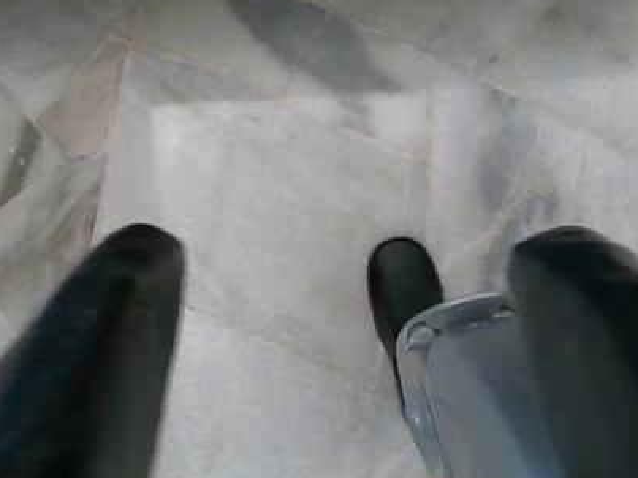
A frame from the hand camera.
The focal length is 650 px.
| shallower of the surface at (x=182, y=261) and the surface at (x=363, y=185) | the surface at (x=182, y=261) |
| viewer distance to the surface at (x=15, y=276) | 26.5 inches |
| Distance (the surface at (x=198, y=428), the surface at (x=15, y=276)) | 9.8 inches |
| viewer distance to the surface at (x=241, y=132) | 25.5 inches |
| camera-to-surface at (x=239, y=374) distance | 25.9 inches |
